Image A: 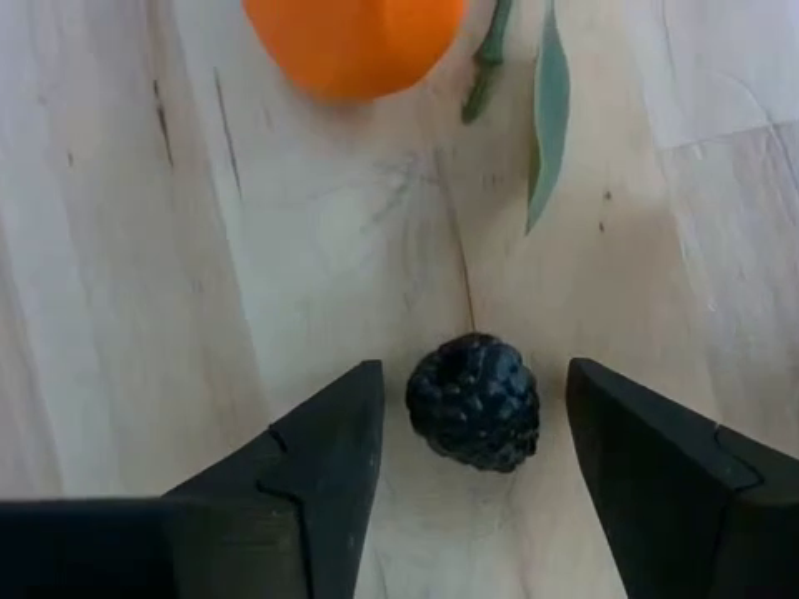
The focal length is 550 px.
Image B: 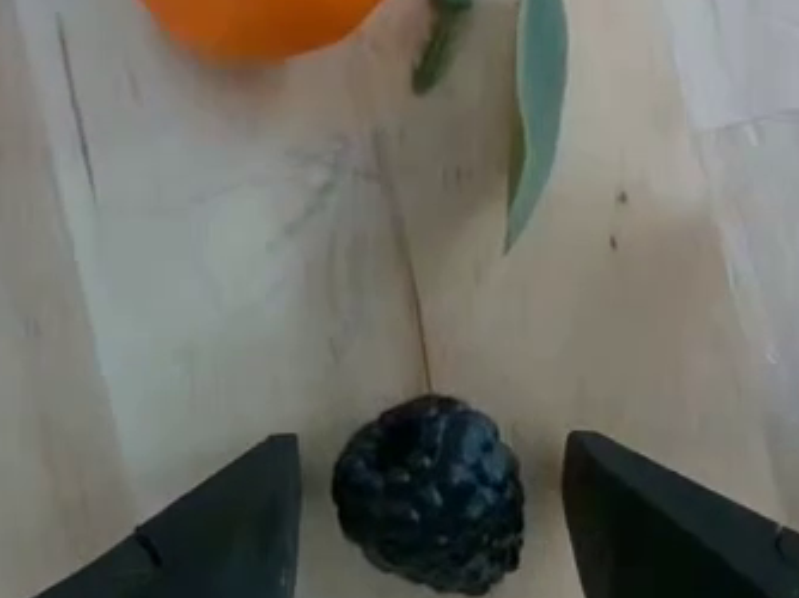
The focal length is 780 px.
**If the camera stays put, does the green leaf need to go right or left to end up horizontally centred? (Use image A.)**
left

